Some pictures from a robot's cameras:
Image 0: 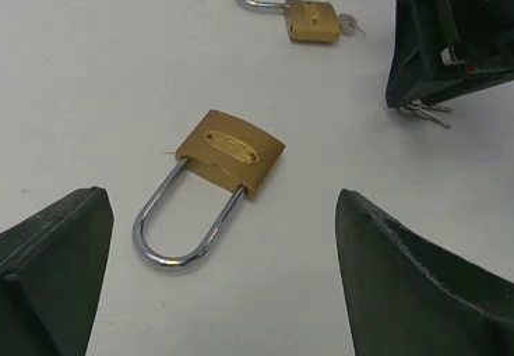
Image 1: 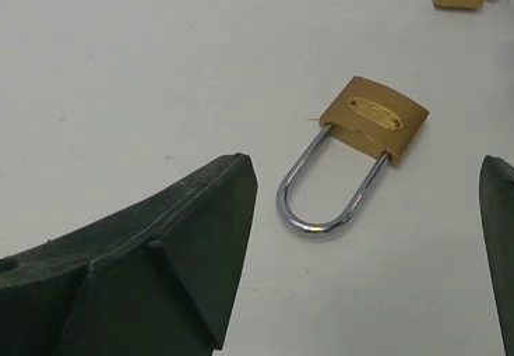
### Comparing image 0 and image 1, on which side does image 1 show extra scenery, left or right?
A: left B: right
A

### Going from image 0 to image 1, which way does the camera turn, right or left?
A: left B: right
A

